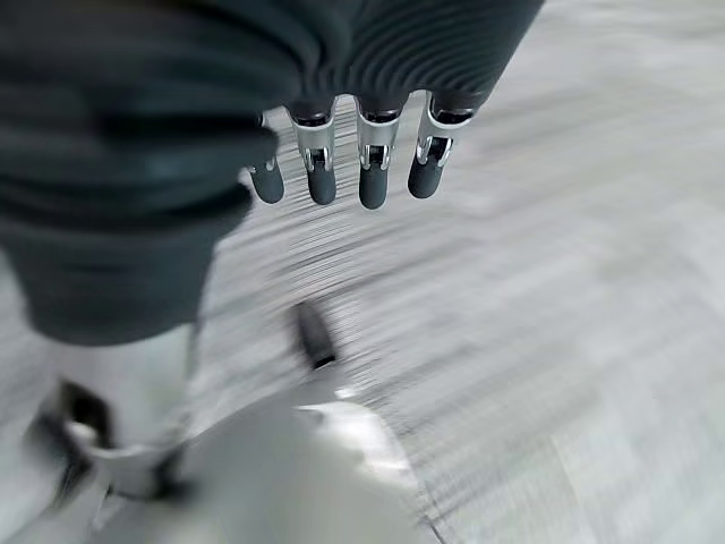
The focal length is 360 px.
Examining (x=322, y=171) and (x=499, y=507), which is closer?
(x=322, y=171)

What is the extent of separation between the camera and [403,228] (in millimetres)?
608

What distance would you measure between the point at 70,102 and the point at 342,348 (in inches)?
20.90

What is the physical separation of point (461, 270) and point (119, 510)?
0.553 metres

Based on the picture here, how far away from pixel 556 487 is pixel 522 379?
0.603ft

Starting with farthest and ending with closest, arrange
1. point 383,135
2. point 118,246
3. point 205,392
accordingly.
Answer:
point 205,392, point 383,135, point 118,246

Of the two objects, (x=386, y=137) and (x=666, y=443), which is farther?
(x=666, y=443)

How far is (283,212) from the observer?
1.864 ft

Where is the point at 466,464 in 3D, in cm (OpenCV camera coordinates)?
(19.1, 27.8, 56.8)

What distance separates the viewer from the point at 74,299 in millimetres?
59

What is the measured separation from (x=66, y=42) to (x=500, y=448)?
0.678 m

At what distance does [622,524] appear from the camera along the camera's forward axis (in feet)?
1.942

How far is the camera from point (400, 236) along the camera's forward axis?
1.985ft

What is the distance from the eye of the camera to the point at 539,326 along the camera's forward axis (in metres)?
0.630

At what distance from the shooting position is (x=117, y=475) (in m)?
0.153

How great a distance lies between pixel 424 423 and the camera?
0.565 m

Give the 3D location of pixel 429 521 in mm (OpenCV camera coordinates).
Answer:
(126, 348, 534)

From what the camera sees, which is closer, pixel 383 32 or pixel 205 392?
pixel 383 32

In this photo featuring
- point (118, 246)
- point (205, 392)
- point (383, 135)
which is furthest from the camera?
point (205, 392)

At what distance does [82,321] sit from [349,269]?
1.704 ft

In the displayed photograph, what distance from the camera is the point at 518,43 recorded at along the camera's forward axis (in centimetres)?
6.5

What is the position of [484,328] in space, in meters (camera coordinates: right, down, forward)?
(0.237, 0.068, 0.610)
